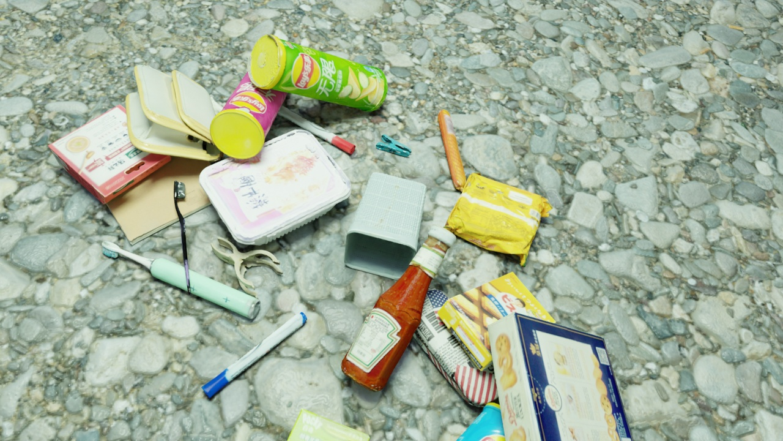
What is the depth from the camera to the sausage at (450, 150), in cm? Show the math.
Opposite edges: (442, 109), (461, 190)
Actual size parallel to the image plane ≈ 12.9 cm
Apparent size = √((461 - 442)² + (190 - 109)²) = 83 px
Focal length ≈ 560 px
Depth = focal length · actual size / apparent size = 560 · 12.9 / 83 = 87.0 cm
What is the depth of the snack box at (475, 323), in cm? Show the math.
Opposite edges: (460, 343), (531, 293)
Actual size parallel to the image plane ≈ 10.8 cm
Apparent size = √((531 - 460)² + (343 - 293)²) = 87 px
Depth = focal length · actual size / apparent size = 560 · 10.8 / 87 = 69.5 cm
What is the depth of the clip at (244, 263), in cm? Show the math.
Opposite edges: (211, 244), (256, 294)
Actual size parallel to the image plane ≈ 8.6 cm
Apparent size = √((256 - 211)² + (294 - 244)²) = 67 px
Depth = focal length · actual size / apparent size = 560 · 8.6 / 67 = 71.9 cm
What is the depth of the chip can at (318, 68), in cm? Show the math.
Opposite edges: (250, 57), (385, 98)
Actual size parallel to the image plane ≈ 20.6 cm
Apparent size = √((385 - 250)² + (98 - 57)²) = 141 px
Depth = focal length · actual size / apparent size = 560 · 20.6 / 141 = 81.8 cm
